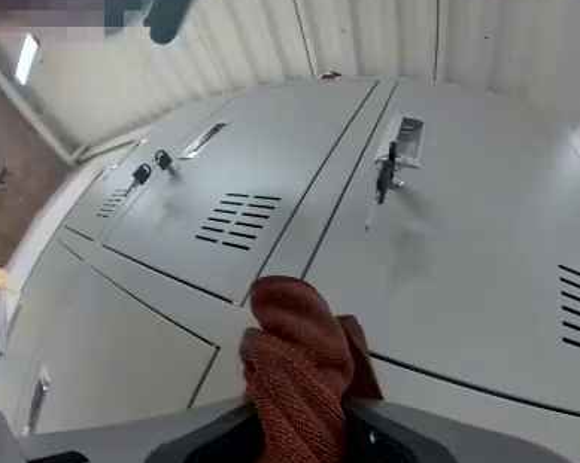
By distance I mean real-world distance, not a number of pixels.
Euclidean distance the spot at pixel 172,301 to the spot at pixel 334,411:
15 centimetres
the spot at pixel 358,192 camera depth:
18 centimetres
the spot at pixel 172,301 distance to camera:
16 centimetres
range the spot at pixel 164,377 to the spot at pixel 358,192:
20 centimetres
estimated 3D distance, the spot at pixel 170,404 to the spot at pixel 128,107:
291 centimetres
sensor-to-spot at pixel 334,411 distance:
7 centimetres
